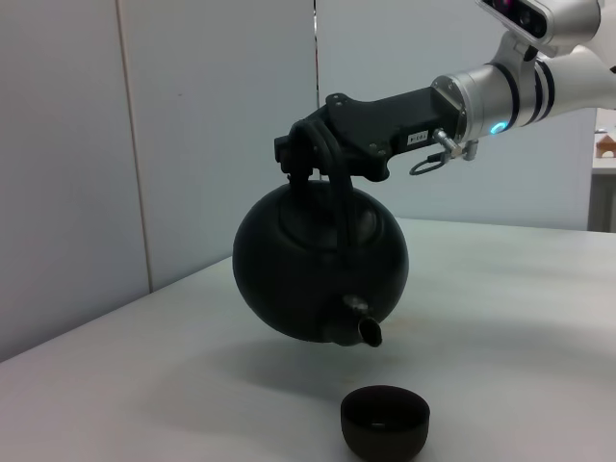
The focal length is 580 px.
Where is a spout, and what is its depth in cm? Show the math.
Pixel: (363, 326)
Endpoints: (326, 319), (382, 338)
Span in the image = sqrt((382 - 326)^2 + (338 - 319)^2) = 59 px
True span: about 3.7 cm
Depth = focal length * true span / span in the image = 580 * 3.7 / 59 = 36.4 cm
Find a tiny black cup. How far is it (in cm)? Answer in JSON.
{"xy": [386, 420], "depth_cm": 36.6}
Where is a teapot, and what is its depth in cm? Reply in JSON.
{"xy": [317, 260], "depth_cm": 38.1}
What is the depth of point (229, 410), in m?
0.402
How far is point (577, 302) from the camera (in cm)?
55.8
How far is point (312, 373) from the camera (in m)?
0.447
